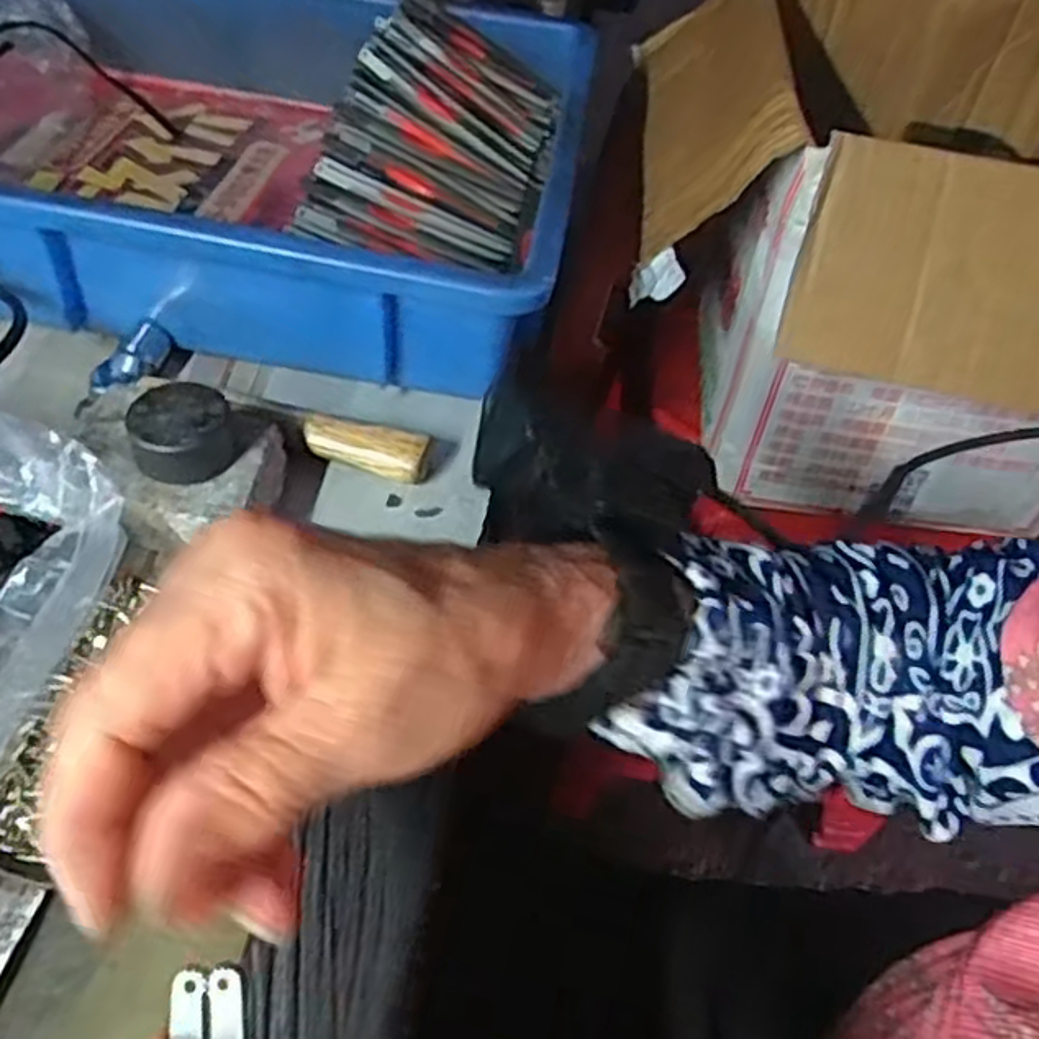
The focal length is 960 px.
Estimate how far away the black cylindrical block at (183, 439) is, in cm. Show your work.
Edge pixels: (126, 432), (241, 432)
Real size ~ 4.4 cm
Apparent size = 241 - 126 = 115 px
Depth = focal length * real size / apparent size = 960 * 4.4 / 115 = 36.7 cm
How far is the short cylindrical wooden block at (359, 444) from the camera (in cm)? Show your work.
Edge pixels: (303, 434), (428, 462)
Real size ~ 5.6 cm
Apparent size = sqrt((428 - 303)**2 + (462 - 434)**2) = 128 px
Depth = focal length * real size / apparent size = 960 * 5.6 / 128 = 42.0 cm
